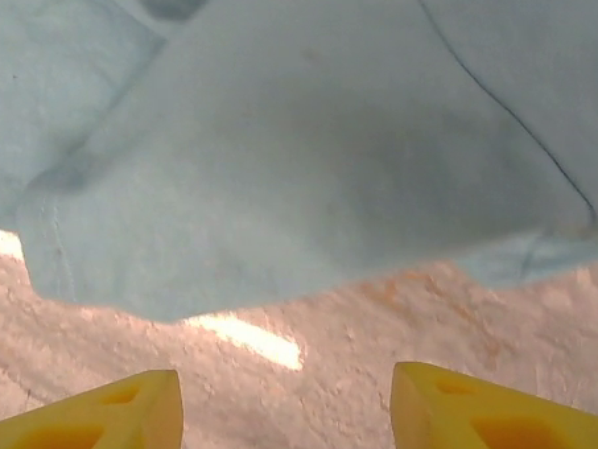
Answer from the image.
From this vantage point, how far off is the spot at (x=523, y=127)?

That's 0.158 metres.

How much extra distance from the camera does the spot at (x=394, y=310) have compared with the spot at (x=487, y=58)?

Something like 0.048 metres.

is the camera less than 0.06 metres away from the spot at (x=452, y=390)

no

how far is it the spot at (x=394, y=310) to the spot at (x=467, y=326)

About 0.031 metres apart.

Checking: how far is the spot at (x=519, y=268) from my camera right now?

The depth is 0.190 metres.

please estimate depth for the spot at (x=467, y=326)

I'd say 0.211 metres.

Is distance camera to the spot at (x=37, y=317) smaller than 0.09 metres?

no

